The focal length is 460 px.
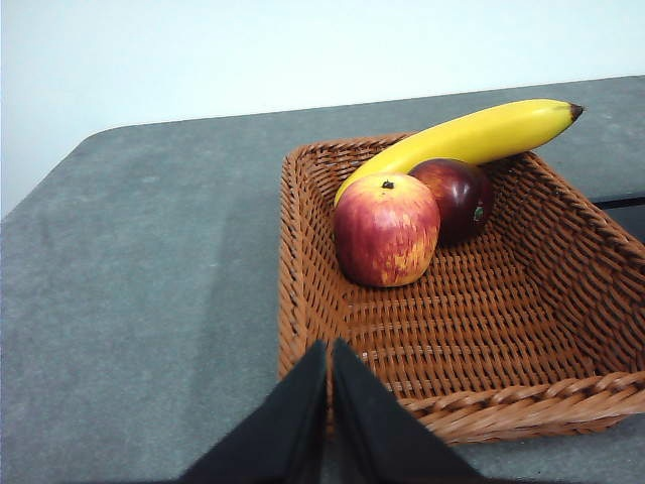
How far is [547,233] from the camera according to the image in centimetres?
30.7

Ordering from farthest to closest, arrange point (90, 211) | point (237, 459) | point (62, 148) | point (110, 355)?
point (62, 148)
point (90, 211)
point (110, 355)
point (237, 459)

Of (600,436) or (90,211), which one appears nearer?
(600,436)

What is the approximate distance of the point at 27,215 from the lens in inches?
18.01

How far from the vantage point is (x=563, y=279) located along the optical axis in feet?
0.930

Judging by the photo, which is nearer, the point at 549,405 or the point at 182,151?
the point at 549,405

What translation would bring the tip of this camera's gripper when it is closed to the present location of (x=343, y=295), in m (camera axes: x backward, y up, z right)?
(-0.182, -0.006, 0.008)

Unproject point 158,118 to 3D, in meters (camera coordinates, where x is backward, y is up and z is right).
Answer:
(-0.676, 0.183, -0.252)

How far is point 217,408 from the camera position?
24.9cm

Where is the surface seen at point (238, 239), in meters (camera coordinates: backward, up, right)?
(-0.393, 0.003, -0.079)

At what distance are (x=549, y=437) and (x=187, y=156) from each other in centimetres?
48.8

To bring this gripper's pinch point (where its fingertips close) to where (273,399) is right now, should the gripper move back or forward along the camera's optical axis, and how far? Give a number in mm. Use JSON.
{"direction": "back", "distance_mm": 34}

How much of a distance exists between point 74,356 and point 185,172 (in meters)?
0.277

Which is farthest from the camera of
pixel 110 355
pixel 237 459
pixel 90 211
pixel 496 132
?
pixel 90 211

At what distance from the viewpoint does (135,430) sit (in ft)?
0.793

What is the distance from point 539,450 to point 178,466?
0.568 feet

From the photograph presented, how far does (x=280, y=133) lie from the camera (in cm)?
61.6

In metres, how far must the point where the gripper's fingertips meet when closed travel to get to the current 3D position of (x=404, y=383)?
0.137

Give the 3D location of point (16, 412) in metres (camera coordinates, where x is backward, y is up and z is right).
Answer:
(-0.256, -0.095, -0.175)

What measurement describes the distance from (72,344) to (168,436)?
0.361 feet

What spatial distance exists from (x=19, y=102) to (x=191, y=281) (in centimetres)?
49.7

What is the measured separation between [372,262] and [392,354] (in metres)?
0.058

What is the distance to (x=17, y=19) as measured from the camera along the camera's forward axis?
0.587 metres

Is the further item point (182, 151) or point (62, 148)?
point (62, 148)

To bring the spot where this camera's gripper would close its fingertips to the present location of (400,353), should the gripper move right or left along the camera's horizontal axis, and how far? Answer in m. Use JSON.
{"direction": "right", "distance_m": 0.040}

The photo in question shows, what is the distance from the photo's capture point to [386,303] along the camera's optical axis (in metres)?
0.300

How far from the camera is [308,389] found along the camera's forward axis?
0.305 ft
